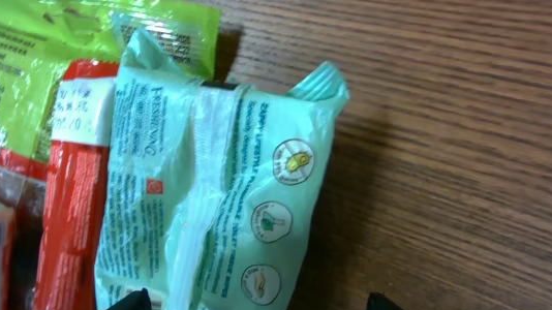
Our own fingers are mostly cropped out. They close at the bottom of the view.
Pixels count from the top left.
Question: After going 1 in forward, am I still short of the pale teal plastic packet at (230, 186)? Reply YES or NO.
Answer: NO

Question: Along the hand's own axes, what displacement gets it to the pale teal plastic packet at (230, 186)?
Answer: 0.3 in to the left, then 1.2 in up, then 0.6 in forward

